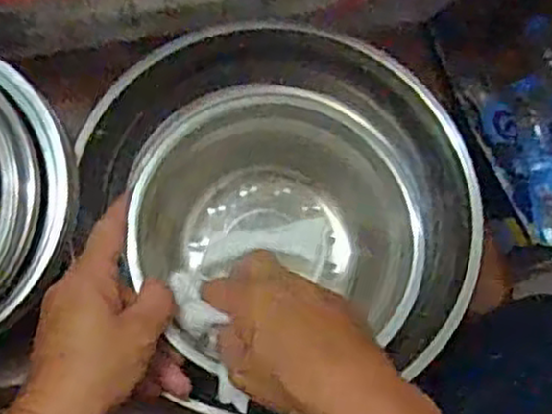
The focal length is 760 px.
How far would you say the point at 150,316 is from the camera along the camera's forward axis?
39.5cm

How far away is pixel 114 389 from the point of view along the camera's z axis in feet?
1.220

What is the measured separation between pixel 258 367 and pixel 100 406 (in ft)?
0.263

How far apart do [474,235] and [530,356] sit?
0.275 ft

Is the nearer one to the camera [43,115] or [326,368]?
[326,368]

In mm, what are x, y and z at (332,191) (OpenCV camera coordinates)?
(37, -10, 504)

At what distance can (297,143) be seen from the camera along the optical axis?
50.2 centimetres

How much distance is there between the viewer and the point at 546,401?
18.76 inches

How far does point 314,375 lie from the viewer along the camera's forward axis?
35.6 centimetres

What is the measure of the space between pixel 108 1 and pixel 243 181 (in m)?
0.150

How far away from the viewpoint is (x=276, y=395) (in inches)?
14.39

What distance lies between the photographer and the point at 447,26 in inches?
35.46

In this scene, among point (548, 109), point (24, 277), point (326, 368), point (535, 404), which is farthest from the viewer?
point (548, 109)

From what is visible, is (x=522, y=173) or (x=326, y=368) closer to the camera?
(x=326, y=368)

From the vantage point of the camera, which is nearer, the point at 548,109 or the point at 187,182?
the point at 187,182

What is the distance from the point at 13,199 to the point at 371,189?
8.84 inches

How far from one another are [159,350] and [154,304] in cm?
3.3

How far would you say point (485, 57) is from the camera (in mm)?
897

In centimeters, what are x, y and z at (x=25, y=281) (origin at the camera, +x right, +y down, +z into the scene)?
(-14.4, 4.3, 42.6)

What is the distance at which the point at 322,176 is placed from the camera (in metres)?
0.504

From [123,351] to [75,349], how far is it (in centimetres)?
2.4

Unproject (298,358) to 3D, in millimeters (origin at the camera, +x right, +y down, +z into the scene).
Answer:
(10, 72, 360)

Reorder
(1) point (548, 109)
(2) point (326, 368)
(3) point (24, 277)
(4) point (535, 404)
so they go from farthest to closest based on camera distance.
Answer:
(1) point (548, 109)
(4) point (535, 404)
(3) point (24, 277)
(2) point (326, 368)
